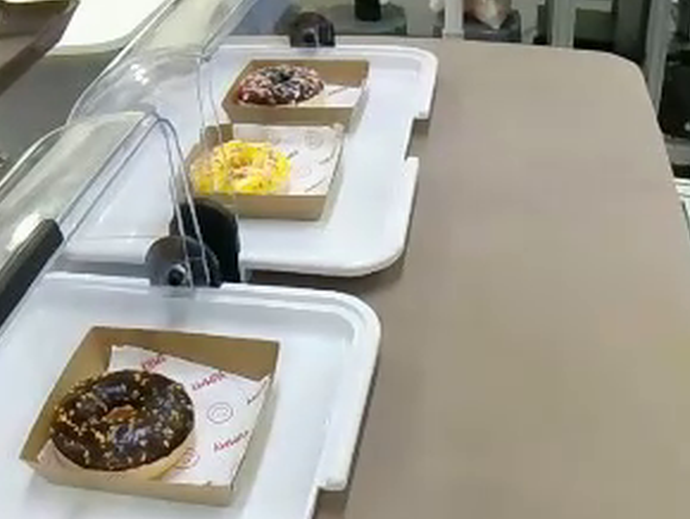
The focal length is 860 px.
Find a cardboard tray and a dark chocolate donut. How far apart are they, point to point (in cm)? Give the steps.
Cardboard tray: pixel (239, 355), depth ≈ 58.9 cm
Dark chocolate donut: pixel (122, 420), depth ≈ 53.9 cm
Difference in the image plane ≈ 8.3 cm
Depth difference = 58.9 - 53.9 = 5.0 cm
Total distance = √(difference in the image plane² + depth difference²) = √(8.3² + 5.0²) = 9.7 cm
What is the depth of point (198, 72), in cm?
59.1
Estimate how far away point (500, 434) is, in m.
0.55
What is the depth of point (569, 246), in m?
0.70
